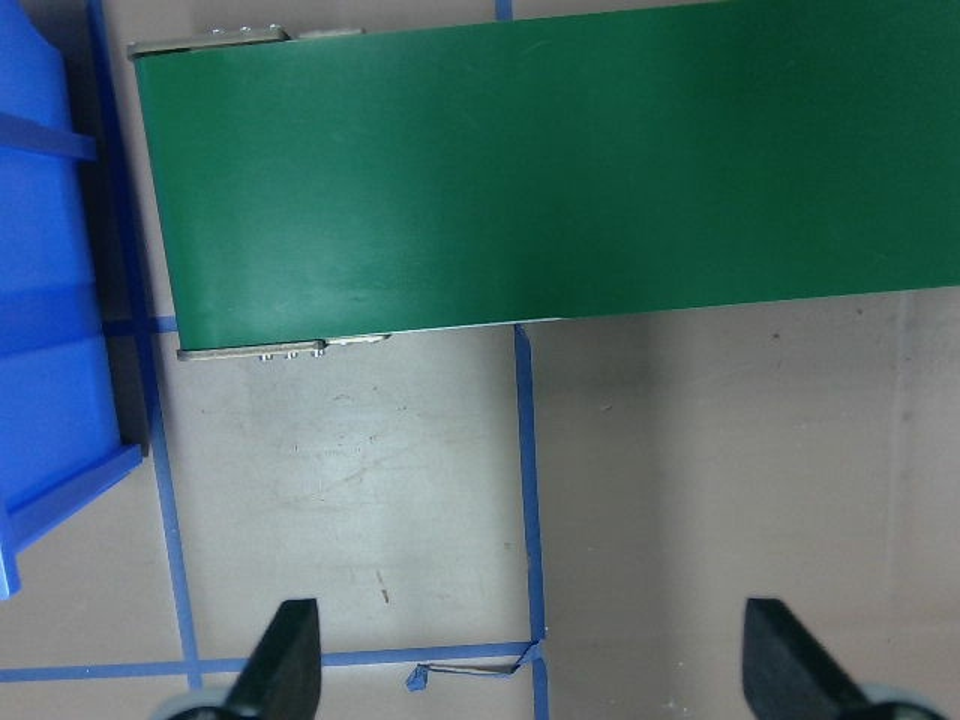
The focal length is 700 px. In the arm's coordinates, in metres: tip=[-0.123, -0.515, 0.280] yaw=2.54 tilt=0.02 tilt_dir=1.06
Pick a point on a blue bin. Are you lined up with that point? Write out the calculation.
Blue bin: at (62, 450)
Spot straight below the gripper: (506, 394)
Error right in the picture ≈ -0.247 m
Error up in the picture ≈ -0.015 m
Picture right, in the arm's axes = (cos(yaw), sin(yaw)) = (cos(2.54), sin(2.54)) = (-0.824, 0.566)
Picture up, in the arm's axes = (-sin(yaw), cos(yaw)) = (-0.566, -0.824)
Move = error right × picture right + error up × picture up = -0.247 × (-0.824, 0.566) + (-0.015) × (-0.566, -0.824) = (0.212, -0.127) m
New position = tip + move = (-0.123, -0.515) + (0.212, -0.127) = (0.089, -0.642) m
Distance to move = √(0.212² + (-0.127)²) = 0.247 m
Lined up (within 0.02 m)? 0.247 ≥ 0.02, so no
